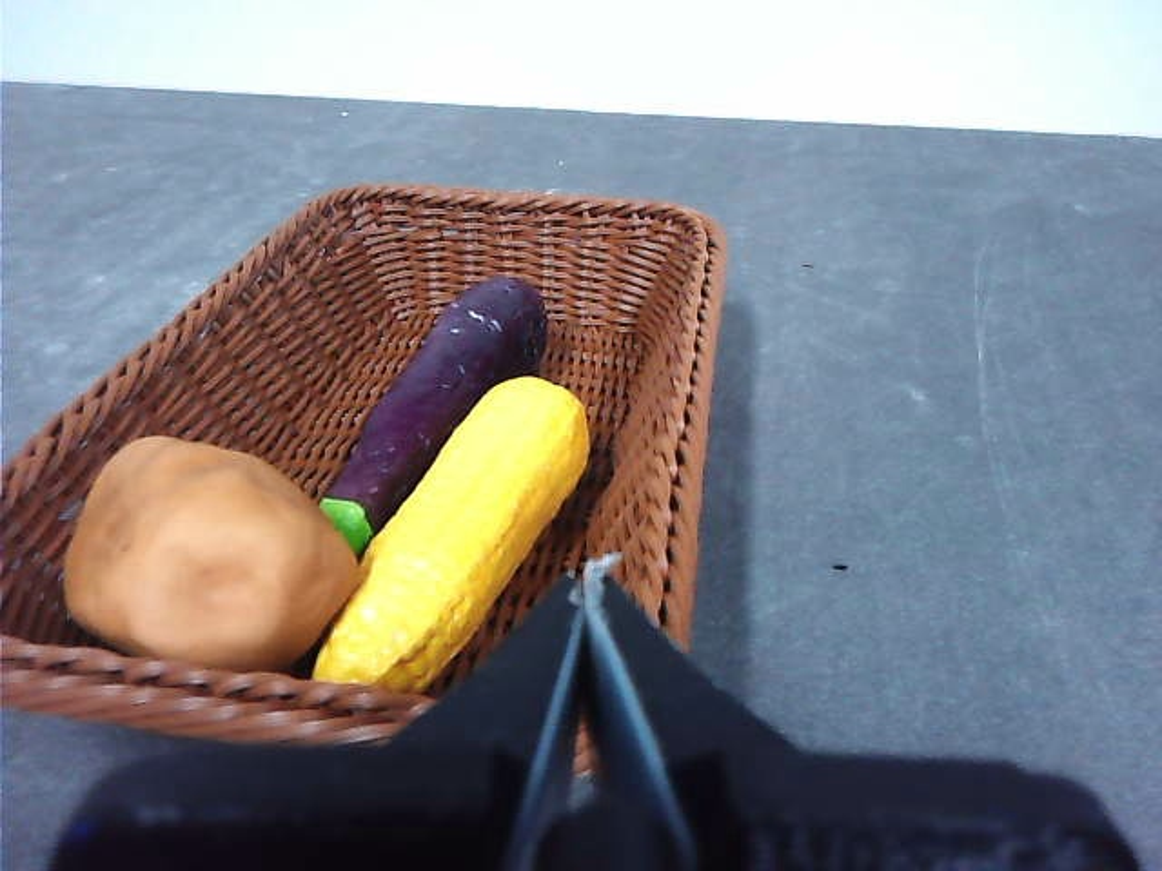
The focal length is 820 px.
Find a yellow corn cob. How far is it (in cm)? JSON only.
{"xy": [442, 561], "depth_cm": 21.9}
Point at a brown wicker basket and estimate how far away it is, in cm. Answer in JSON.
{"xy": [273, 367], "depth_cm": 32.5}
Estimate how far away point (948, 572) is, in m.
0.29
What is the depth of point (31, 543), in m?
0.22
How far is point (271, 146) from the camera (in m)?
0.63
